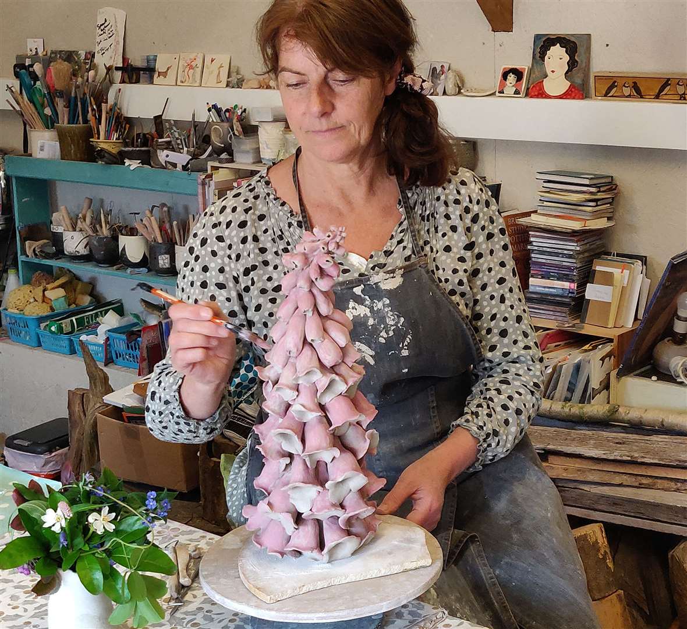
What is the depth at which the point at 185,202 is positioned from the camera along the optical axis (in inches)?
141

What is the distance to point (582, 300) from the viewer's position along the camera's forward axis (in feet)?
8.57

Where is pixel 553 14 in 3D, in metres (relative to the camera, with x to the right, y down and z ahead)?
(0.62, -0.89, 2.62)

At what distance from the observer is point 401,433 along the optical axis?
5.08ft

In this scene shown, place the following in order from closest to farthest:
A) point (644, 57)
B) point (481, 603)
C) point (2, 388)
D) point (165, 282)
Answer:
1. point (481, 603)
2. point (644, 57)
3. point (165, 282)
4. point (2, 388)

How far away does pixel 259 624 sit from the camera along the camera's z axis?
112 centimetres

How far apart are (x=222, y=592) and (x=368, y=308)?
63 centimetres

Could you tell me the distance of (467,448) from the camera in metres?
1.50

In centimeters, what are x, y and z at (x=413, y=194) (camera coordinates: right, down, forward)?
(13, -22, 165)

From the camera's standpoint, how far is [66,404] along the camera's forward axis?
3764 mm

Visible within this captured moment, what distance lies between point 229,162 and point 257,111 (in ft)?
0.82

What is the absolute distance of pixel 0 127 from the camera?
4238 mm

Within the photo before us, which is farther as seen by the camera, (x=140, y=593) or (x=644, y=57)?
(x=644, y=57)

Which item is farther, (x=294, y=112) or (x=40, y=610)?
(x=294, y=112)

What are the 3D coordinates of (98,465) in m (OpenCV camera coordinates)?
(-0.82, 0.50, 2.94)

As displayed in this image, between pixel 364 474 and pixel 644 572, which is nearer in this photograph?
pixel 364 474

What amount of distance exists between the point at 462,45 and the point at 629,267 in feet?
2.90

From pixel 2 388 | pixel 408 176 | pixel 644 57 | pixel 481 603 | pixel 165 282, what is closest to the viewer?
pixel 481 603

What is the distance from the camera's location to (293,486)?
3.37ft

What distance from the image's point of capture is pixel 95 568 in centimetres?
102

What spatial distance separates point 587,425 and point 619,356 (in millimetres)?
229

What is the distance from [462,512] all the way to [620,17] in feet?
5.41

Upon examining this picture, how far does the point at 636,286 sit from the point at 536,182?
0.46 metres
